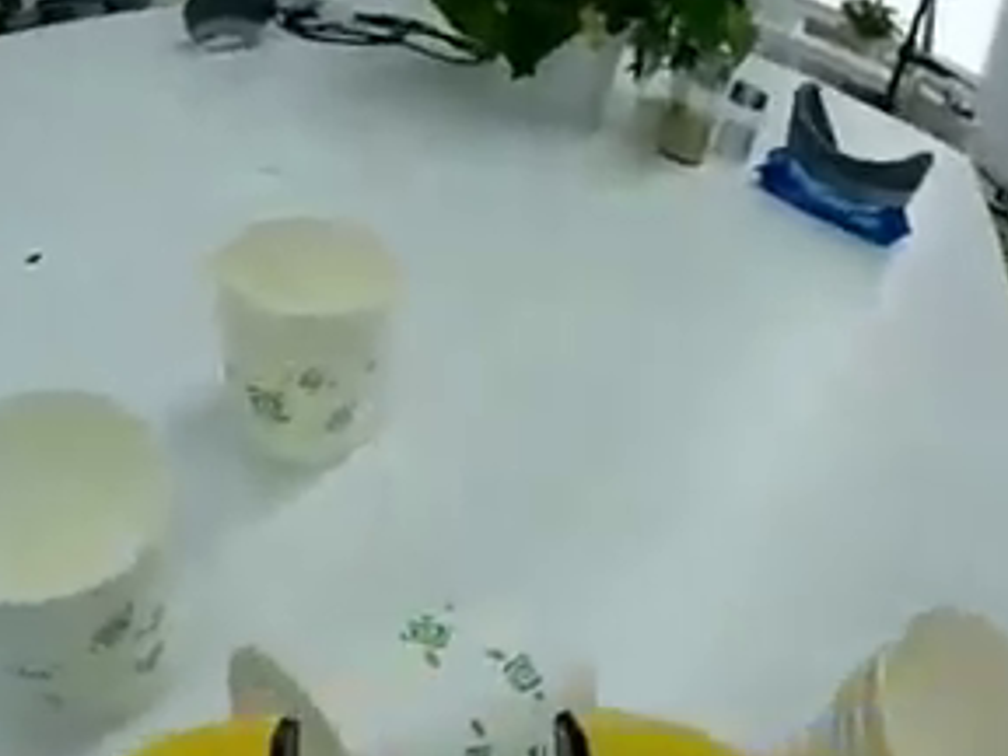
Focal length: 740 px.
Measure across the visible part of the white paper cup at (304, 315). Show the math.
Real span ≈ 9.8 cm
Opposite edges: (304, 218), (304, 463)
Apparent span = 463 - 218 = 245 px
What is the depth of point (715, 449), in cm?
35.4
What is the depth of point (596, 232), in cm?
54.0
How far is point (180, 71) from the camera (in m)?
0.720
